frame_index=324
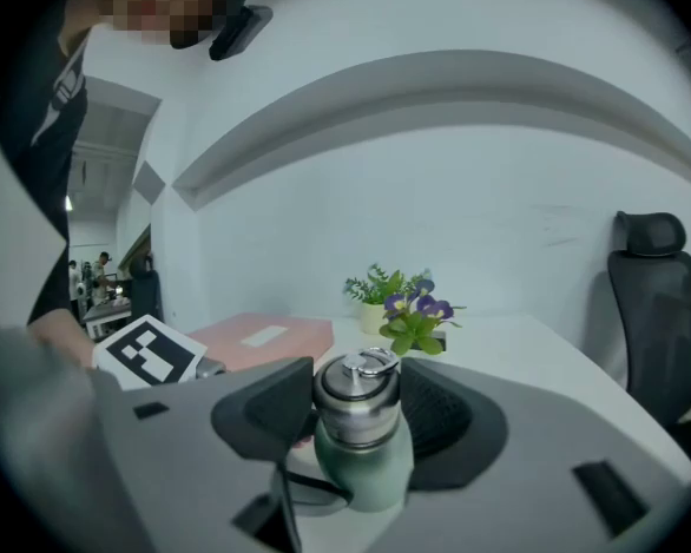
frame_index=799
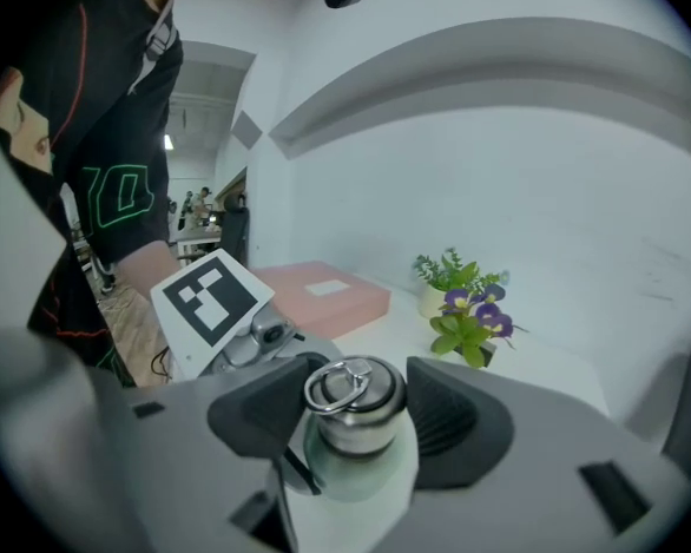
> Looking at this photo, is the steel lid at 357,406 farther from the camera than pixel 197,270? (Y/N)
N
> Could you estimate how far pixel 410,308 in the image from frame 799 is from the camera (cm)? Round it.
45 centimetres
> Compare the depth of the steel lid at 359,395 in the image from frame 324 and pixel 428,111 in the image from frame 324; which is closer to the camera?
the steel lid at 359,395 in the image from frame 324
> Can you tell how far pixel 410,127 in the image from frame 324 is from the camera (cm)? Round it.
41 centimetres
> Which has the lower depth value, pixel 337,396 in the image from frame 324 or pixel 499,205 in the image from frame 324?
pixel 337,396 in the image from frame 324
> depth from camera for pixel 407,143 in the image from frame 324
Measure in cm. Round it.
43 centimetres
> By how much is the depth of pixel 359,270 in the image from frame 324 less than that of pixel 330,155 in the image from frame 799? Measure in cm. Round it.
17 centimetres
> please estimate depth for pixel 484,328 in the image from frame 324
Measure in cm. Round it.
35 centimetres
